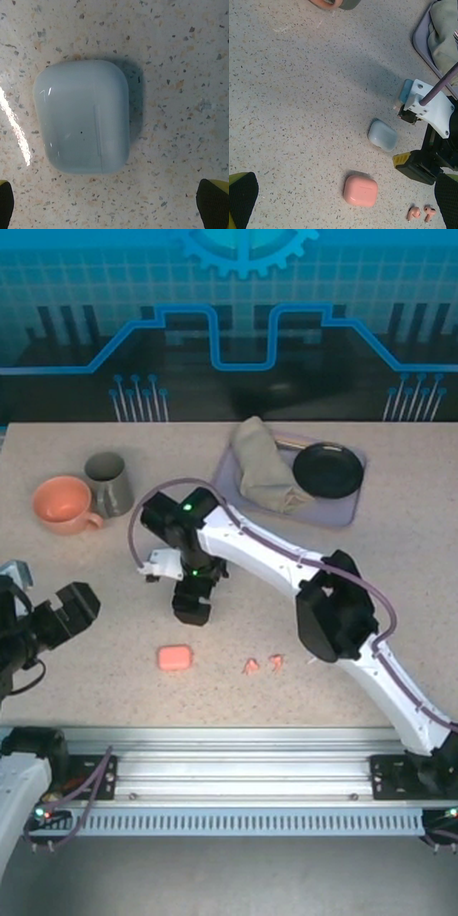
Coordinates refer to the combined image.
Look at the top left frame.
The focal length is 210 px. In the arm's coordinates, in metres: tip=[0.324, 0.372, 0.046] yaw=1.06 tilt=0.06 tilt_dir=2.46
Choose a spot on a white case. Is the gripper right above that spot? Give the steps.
White case: at (82, 116)
Going straight down, the gripper lands at: (103, 171)
Error right in the picture: about -0.010 m
Error up in the picture: about 0.030 m
Picture right, in the arm's axes = (cos(yaw), sin(yaw)) = (cos(1.06), sin(1.06)) = (0.489, 0.872)
Picture up, in the arm's axes = (-sin(yaw), cos(yaw)) = (-0.872, 0.489)
Move = error right * picture right + error up * picture up = -0.010 * (0.489, 0.872) + 0.030 * (-0.872, 0.489) = (-0.031, 0.006) m
Target = tip + move = (0.324, 0.372) + (-0.031, 0.006) = (0.293, 0.378) m
Distance to move = sqrt((-0.031)^2 + 0.006^2) = 0.032 m
Lined up (within 0.02 m)? 0.032 >= 0.02, so no
